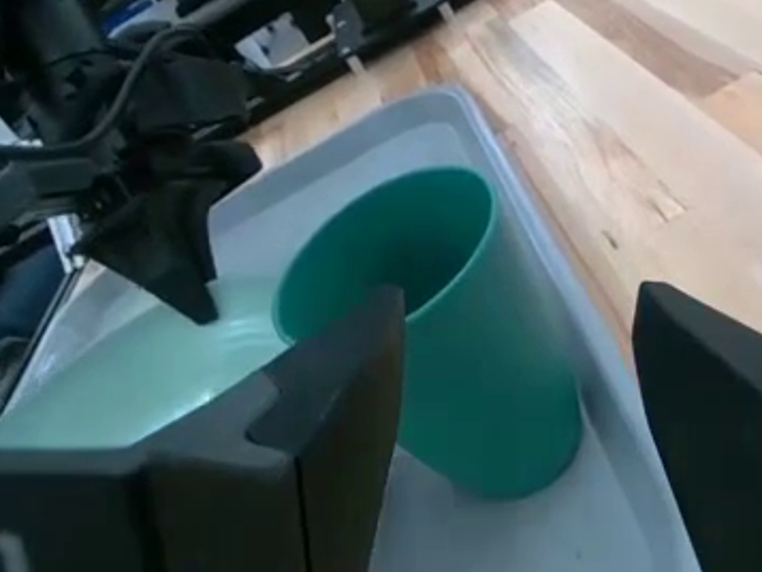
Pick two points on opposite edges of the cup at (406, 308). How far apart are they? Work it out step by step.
Physical span ≈ 11.8 cm
Endpoints: (359, 199), (490, 498)
Span in the image = √((490 - 359)² + (498 - 199)²) = 326 px
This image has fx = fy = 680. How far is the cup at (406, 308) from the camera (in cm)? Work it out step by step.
Depth = focal length · physical span / span in the image = 680 · 11.8 / 326 = 24.6 cm
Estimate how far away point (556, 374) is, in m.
0.24
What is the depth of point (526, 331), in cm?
21.7
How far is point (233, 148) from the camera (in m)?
0.45
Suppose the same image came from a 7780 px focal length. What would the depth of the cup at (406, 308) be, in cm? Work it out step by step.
Depth = focal length · physical span / span in the image = 7780 · 11.8 / 326 = 281.6 cm
